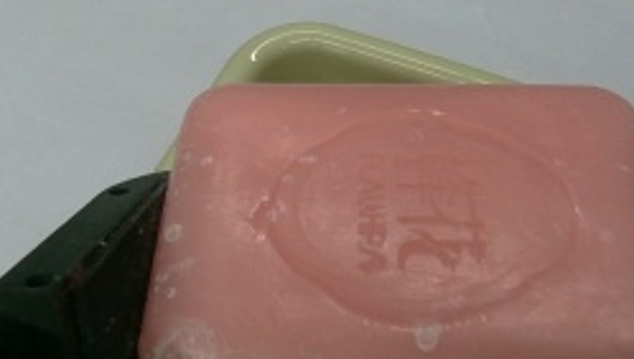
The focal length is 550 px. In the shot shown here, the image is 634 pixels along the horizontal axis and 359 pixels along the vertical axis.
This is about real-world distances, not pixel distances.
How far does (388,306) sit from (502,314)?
0.014 m

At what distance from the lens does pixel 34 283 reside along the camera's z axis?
69 mm

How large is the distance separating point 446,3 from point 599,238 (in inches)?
4.85

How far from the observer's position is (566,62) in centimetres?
16.3

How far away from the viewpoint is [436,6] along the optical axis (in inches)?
6.99

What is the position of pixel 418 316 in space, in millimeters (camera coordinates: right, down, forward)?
(13, 17, 69)

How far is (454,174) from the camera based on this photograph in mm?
79

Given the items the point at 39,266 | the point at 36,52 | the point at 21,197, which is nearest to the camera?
the point at 39,266

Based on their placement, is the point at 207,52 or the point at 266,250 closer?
the point at 266,250

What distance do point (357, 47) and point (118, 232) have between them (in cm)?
7.4

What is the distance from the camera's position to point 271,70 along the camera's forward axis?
13.4cm

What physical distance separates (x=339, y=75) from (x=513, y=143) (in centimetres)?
6.3

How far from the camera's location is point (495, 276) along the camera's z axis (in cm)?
7.0

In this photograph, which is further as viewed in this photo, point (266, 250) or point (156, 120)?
point (156, 120)

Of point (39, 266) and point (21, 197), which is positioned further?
point (21, 197)

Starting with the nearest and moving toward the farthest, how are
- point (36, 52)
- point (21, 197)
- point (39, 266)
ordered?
point (39, 266) < point (21, 197) < point (36, 52)

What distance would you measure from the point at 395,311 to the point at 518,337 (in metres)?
0.015

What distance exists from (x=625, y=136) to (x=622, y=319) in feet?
0.096

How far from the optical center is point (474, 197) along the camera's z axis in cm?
7.7

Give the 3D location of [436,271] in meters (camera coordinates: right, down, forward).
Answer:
(0.016, 0.012, 0.071)

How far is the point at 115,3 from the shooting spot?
190mm

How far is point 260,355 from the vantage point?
0.069 m

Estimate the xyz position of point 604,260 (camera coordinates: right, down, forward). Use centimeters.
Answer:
(3.9, 1.1, 7.1)
